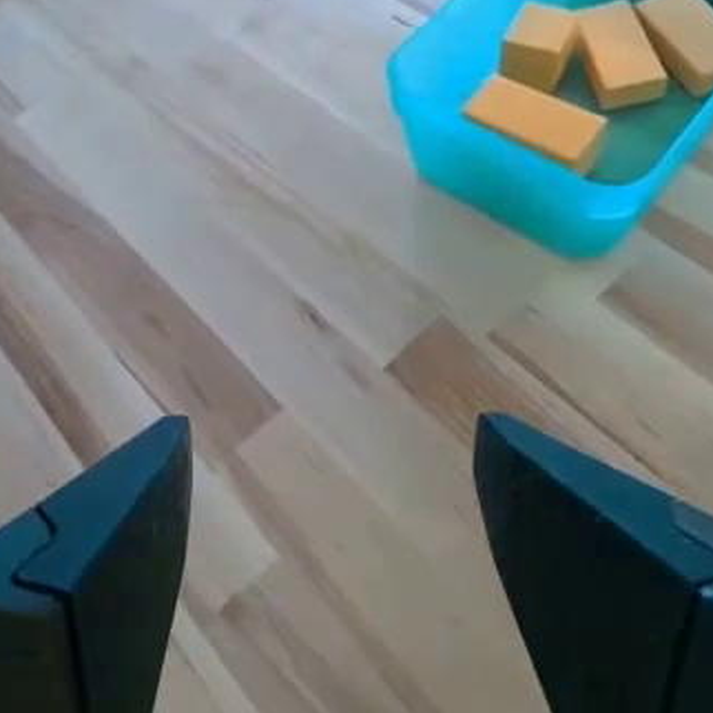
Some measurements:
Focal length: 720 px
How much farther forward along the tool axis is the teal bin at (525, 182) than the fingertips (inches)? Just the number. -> 8.3
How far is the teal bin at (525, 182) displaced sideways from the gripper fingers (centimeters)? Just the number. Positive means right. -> +9.6
